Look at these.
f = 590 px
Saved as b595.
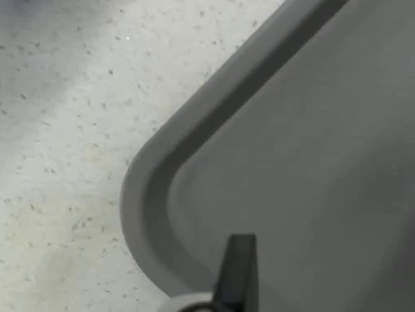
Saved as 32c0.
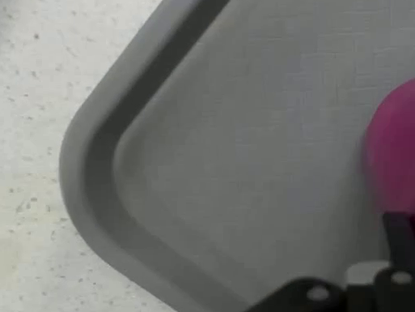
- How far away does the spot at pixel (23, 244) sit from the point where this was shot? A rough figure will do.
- 32cm
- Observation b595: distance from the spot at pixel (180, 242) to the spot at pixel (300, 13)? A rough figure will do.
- 14cm
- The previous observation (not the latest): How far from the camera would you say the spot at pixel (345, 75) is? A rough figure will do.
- 27cm
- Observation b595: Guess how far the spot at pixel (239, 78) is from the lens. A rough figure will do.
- 27cm
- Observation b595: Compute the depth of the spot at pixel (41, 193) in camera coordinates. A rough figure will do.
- 32cm
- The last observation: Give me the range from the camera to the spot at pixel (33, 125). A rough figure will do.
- 30cm
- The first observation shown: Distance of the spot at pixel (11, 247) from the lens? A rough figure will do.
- 34cm
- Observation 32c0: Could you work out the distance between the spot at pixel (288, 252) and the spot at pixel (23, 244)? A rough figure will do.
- 14cm
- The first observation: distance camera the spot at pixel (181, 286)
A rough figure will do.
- 31cm
